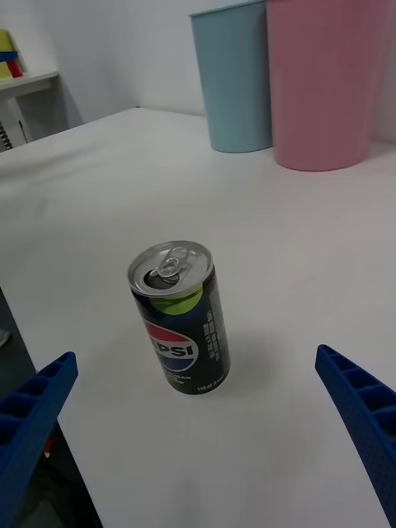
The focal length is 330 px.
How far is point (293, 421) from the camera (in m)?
0.21
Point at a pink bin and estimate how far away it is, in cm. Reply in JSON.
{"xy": [326, 83], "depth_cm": 41.7}
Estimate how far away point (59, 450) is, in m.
0.22
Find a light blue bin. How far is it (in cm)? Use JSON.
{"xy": [233, 77], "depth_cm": 52.6}
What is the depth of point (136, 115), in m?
1.02
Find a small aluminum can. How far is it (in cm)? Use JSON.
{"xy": [181, 327], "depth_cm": 18.6}
